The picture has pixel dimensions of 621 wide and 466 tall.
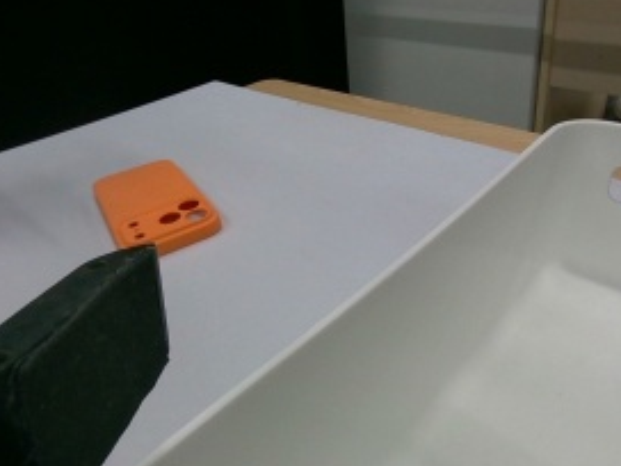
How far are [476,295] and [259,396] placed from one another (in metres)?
0.125

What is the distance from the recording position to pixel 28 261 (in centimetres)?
38.8

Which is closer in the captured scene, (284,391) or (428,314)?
(284,391)

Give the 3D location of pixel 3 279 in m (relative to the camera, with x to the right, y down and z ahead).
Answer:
(-0.215, 0.033, 0.370)

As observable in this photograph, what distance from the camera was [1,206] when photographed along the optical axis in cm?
47.5

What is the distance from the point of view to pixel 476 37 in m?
1.471

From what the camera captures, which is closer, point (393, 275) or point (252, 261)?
point (393, 275)

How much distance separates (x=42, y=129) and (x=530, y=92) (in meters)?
1.298

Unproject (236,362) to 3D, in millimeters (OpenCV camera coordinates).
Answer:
(-39, 69, 269)

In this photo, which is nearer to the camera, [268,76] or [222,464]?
[222,464]

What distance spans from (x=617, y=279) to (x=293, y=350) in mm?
215

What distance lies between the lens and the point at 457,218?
184 millimetres

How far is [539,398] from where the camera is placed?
21.6 centimetres

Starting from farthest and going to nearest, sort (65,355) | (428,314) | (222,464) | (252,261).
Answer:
(252,261), (428,314), (222,464), (65,355)

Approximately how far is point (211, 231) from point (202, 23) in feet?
3.687

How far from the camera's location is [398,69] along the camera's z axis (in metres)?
1.730

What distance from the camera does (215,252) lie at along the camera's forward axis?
361 mm

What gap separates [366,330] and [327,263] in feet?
0.557

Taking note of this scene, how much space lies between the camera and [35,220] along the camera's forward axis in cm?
44.3

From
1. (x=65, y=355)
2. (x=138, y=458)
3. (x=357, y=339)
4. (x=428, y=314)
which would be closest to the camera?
(x=65, y=355)

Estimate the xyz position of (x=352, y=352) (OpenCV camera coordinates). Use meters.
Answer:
(0.014, 0.039, 0.159)

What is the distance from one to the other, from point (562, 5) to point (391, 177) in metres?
1.193

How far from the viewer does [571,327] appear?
0.247m
